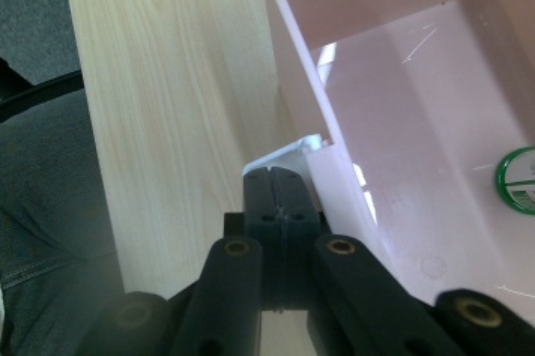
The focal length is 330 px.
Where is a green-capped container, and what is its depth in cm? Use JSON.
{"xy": [534, 179], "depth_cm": 15.8}
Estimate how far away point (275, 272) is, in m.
0.082
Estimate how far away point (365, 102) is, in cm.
20.6
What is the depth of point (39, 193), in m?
0.311
